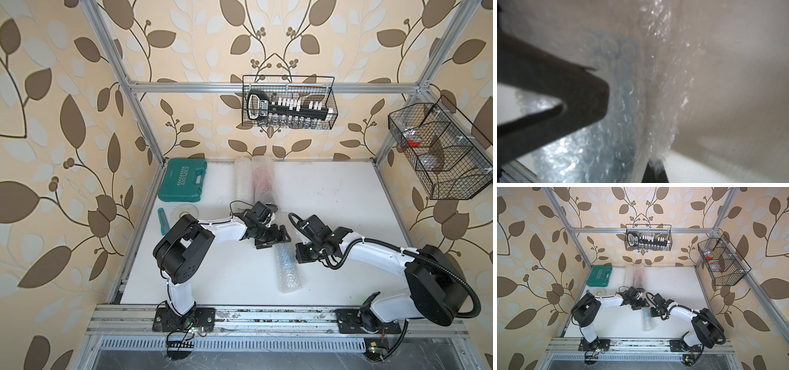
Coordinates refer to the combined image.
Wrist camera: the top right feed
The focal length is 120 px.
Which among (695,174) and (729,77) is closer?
(729,77)

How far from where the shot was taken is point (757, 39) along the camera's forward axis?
0.07m

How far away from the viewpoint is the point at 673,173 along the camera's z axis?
0.383 feet

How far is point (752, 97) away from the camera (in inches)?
3.17

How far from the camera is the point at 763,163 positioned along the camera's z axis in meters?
0.09

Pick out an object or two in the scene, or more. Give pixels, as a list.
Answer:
- bluish form [622,102]

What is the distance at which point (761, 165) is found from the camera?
8.6 centimetres

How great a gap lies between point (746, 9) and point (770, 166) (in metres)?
0.10

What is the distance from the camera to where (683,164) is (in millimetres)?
111

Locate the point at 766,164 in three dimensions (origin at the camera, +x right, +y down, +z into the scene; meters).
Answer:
(0.093, 0.051, 0.084)

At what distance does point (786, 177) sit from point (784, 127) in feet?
0.12

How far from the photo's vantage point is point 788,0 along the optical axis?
6.7 cm

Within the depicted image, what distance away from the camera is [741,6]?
0.246 ft

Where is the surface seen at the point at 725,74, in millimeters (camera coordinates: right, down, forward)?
(58, -11, 84)

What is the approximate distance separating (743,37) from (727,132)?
0.213 feet

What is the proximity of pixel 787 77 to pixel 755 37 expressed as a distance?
0.101ft

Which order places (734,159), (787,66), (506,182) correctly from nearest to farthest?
(787,66)
(734,159)
(506,182)
